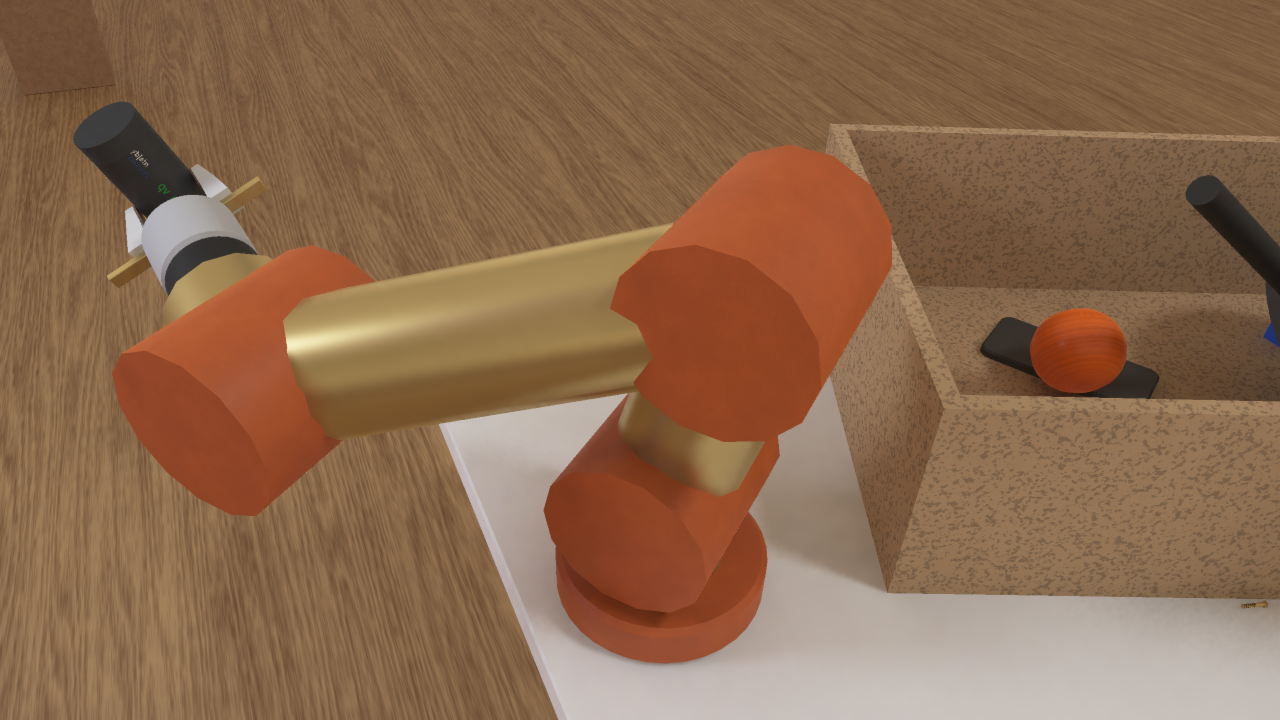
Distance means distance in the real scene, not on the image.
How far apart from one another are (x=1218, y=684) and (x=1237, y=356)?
39.7 cm

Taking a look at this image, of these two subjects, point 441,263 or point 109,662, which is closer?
point 109,662

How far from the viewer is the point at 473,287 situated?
479 millimetres

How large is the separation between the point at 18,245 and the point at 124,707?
138.2 cm

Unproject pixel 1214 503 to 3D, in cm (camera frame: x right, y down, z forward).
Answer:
(36.7, 9.2, 59.8)

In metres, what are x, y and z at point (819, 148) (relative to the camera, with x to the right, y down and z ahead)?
(0.522, -0.615, 2.724)

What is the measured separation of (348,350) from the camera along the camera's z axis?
48.6cm

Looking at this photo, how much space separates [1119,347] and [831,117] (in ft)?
7.430

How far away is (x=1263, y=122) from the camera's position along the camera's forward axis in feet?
9.790

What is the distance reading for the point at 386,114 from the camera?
2.811 metres

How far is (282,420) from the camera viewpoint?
484mm

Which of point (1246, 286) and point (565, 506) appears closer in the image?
point (565, 506)

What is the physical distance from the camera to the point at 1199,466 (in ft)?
1.896

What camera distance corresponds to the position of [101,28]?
3.305 m

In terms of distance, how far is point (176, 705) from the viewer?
50.09 inches

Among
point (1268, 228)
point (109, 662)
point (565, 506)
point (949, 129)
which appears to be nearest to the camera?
point (565, 506)

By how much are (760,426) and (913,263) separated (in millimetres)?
549
